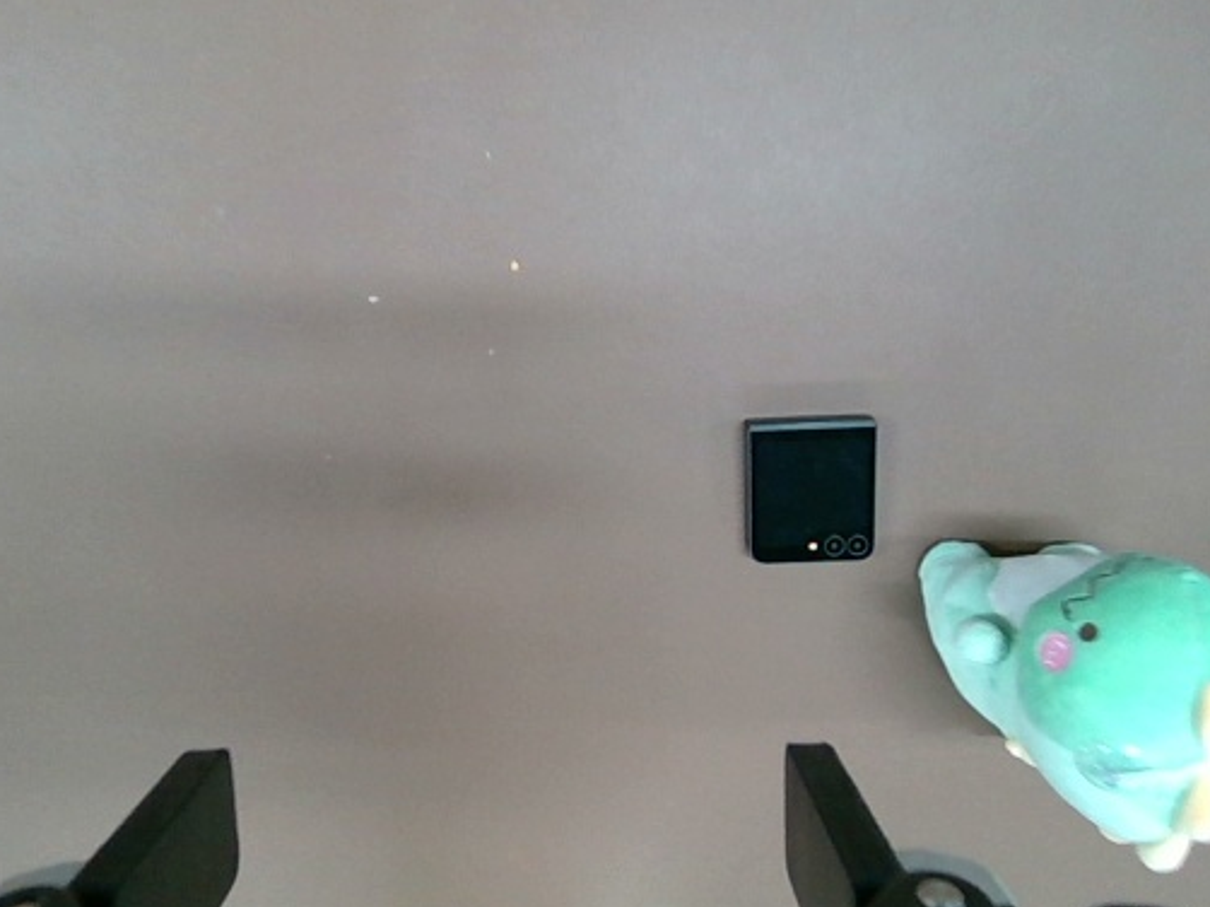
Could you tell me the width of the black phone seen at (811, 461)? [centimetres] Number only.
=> 7.0
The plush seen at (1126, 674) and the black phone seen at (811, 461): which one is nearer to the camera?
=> plush
